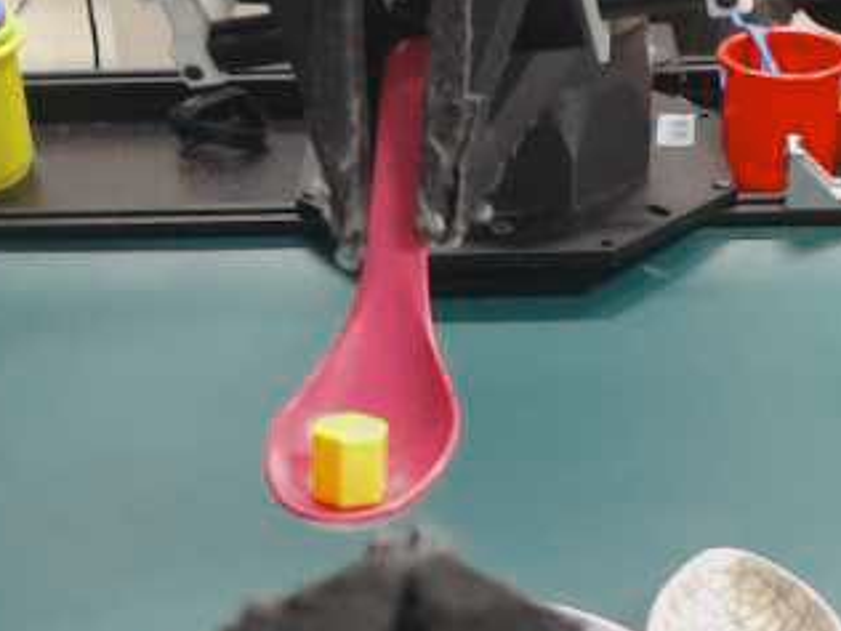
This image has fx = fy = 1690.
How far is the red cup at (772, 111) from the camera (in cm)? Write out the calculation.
Real size: about 5.5 cm
Edges: (725, 111), (837, 111)
Apparent size = 837 - 725 = 112 px
Distance = focal length * real size / apparent size = 1690 * 5.5 / 112 = 83.0 cm
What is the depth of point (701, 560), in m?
0.571
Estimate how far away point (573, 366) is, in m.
0.722
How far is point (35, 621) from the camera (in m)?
0.599
